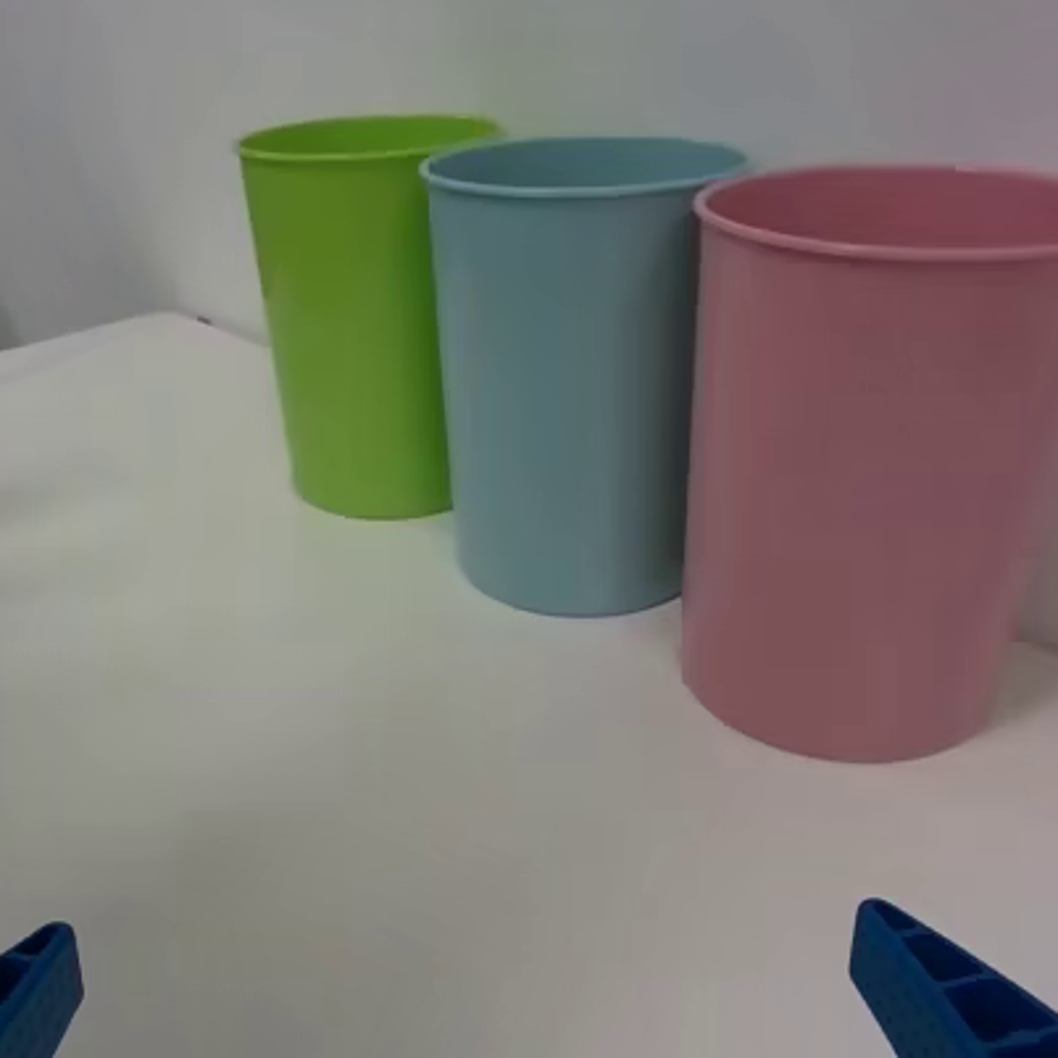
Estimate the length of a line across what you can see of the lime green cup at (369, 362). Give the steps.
Real size ≈ 26.6 cm
Opposite edges: (369, 117), (369, 519)
Size in pixels = 519 - 117 = 402 px
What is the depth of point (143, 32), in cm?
93.4
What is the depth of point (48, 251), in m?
1.33
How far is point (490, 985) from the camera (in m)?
0.37
